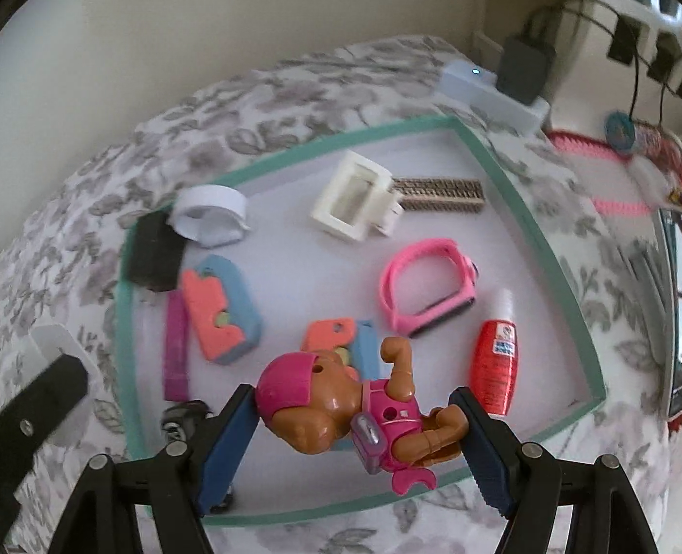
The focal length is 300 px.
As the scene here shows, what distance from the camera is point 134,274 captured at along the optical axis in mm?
174

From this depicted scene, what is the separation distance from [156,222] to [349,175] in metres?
0.14

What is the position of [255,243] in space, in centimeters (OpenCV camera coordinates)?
(-6.2, -2.5, 20.9)

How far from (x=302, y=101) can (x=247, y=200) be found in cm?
14.3

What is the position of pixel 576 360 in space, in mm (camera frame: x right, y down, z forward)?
(142, 46, 133)

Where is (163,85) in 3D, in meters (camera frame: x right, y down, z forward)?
(-0.281, -0.313, 0.341)

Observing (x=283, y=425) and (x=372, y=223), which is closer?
(x=283, y=425)

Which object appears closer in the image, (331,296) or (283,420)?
(283,420)

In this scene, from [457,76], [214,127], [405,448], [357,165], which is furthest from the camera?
[214,127]

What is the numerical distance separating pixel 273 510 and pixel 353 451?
64 millimetres

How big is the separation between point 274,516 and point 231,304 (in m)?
0.12

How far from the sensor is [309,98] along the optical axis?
28.2 cm

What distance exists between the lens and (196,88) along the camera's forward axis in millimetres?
366

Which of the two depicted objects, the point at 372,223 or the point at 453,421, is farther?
the point at 372,223

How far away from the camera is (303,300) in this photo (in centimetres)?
18.5

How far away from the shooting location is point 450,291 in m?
0.17

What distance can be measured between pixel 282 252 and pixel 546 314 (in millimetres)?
180

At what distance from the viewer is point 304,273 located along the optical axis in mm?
193

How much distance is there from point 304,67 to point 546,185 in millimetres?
318

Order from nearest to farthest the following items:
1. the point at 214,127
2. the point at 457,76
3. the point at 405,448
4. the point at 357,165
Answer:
1. the point at 405,448
2. the point at 357,165
3. the point at 457,76
4. the point at 214,127

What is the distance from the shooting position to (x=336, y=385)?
3.84 inches

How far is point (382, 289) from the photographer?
164 millimetres

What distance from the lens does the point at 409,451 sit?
80 mm
